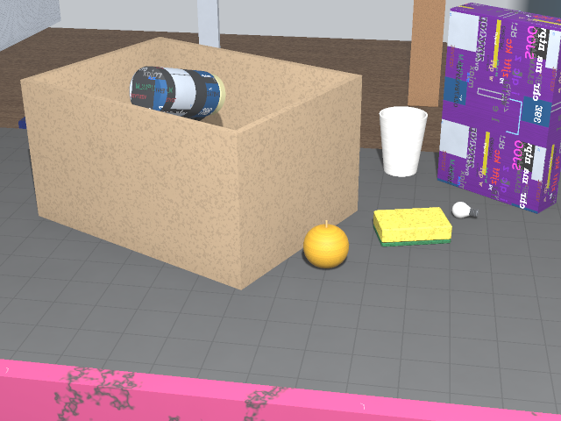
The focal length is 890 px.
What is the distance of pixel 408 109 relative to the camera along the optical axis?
1540 millimetres

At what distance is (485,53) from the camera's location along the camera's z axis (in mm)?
1366

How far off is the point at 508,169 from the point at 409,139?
0.176 meters

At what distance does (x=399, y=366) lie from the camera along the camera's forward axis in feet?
3.371

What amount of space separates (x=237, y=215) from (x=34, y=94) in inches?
15.02

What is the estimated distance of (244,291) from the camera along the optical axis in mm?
1181

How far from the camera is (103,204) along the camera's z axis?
1290mm

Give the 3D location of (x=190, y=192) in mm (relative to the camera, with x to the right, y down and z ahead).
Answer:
(-118, -24, 1175)

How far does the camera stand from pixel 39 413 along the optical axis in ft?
2.128

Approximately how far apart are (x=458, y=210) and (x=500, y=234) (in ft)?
0.246

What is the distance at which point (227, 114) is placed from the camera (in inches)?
58.22

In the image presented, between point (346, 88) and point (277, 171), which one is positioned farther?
point (346, 88)

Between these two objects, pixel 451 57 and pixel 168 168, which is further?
pixel 451 57

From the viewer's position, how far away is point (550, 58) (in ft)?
4.236

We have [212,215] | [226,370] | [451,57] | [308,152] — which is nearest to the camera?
[226,370]

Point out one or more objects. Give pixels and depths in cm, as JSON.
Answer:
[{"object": "cup", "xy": [401, 139], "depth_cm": 148.8}, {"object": "box", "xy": [502, 105], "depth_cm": 137.3}, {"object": "jar", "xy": [177, 91], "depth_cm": 123.1}, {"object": "bulb", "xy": [464, 210], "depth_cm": 136.3}]

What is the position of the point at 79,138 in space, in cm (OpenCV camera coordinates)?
(-28.6, -10.3, 126.9)

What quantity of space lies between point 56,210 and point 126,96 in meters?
0.236
